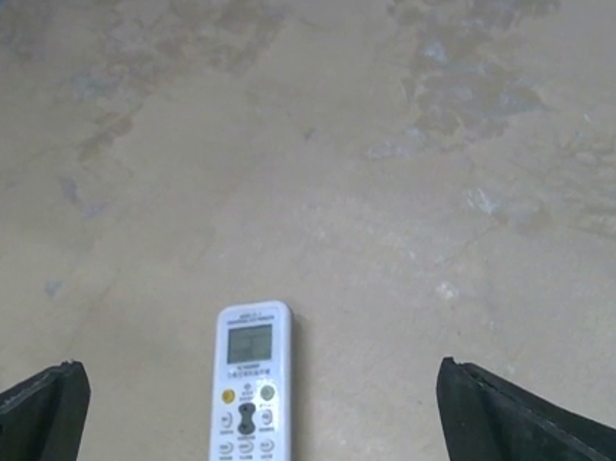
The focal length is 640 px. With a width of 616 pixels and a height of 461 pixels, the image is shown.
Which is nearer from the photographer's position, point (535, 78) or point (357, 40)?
point (535, 78)

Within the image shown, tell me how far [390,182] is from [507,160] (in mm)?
76

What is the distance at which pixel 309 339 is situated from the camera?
400 mm

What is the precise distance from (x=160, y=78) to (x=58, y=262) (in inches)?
7.33

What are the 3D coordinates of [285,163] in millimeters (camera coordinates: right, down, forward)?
(-17, -49, 473)

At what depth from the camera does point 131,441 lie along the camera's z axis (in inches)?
15.98

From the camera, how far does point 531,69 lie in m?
0.44

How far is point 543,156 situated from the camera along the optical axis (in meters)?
0.41

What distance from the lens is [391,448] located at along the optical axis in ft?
1.16

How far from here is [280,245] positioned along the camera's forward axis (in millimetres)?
440

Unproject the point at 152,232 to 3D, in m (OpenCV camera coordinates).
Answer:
(-0.120, 0.002, 0.484)

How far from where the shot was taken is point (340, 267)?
0.42 meters

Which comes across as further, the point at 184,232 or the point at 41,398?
the point at 184,232

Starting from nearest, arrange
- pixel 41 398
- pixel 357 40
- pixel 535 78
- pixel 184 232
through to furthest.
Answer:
pixel 41 398
pixel 535 78
pixel 184 232
pixel 357 40

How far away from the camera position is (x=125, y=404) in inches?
16.55

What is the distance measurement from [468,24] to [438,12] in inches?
1.08

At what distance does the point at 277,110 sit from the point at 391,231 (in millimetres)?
148

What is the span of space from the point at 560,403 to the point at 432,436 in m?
0.07

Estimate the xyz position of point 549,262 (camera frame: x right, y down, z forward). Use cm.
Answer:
(13.8, 1.8, 37.5)

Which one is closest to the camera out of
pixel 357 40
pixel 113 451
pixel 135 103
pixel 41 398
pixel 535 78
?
pixel 41 398

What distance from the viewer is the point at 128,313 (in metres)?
0.46

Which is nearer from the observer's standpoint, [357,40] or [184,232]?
[184,232]

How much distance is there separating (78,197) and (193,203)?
115mm
